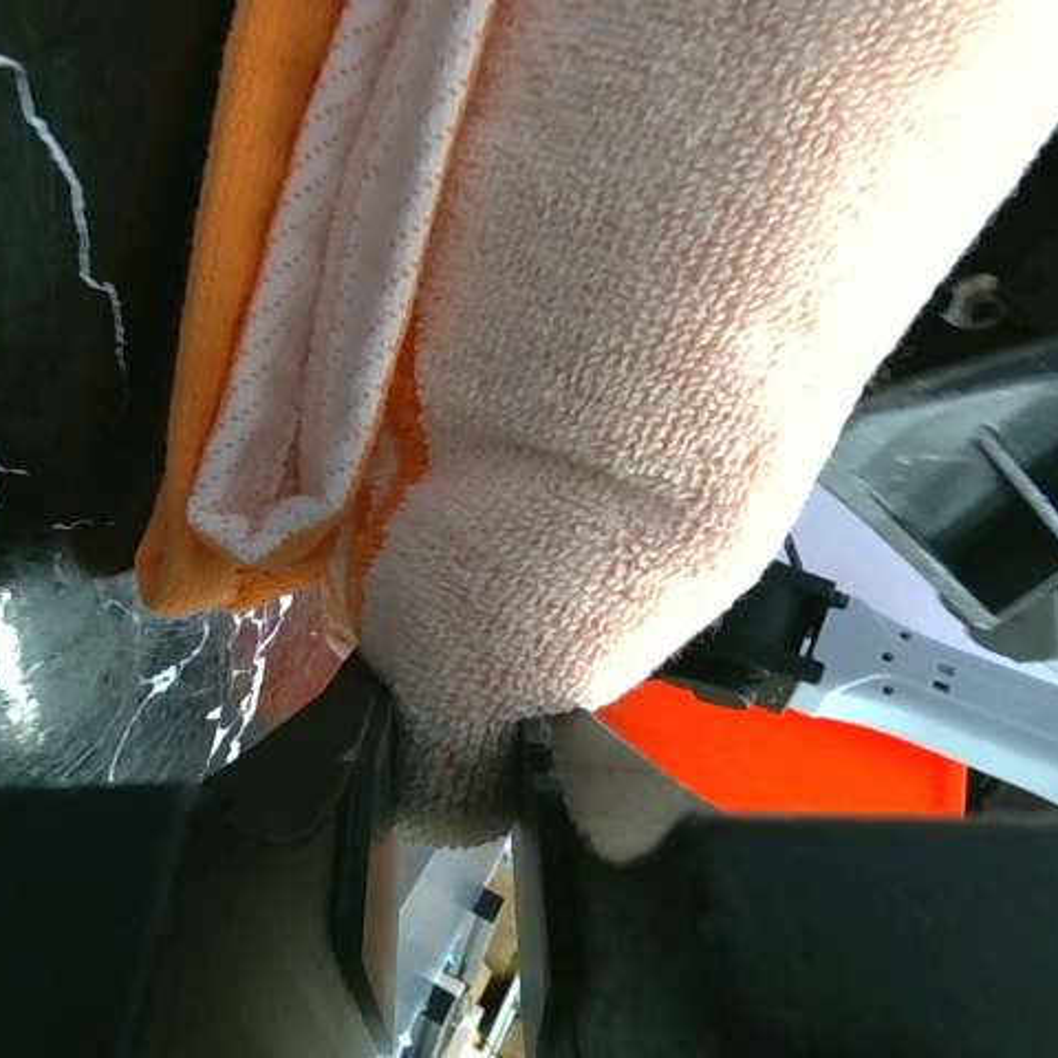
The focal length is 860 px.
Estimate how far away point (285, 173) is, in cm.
9.9
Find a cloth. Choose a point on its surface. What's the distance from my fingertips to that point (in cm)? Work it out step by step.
Where the fingertips would meet: pixel (459, 648), depth ≈ 14.9 cm
Cloth: pixel (699, 208), depth ≈ 8.7 cm
Forward = object depth - fingertip depth = 8.7 - 14.9 = -6.2 cm
Right of the fingertips ≈ 2.5 cm
Down from the fingertips ≈ -5.3 cm
Total distance = sqrt(forward^2 + right^2 + down^2) = sqrt((-6.2)^2 + 2.5^2 + (-5.3)^2) = 8.5 cm
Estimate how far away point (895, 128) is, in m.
0.09
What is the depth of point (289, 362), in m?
0.11
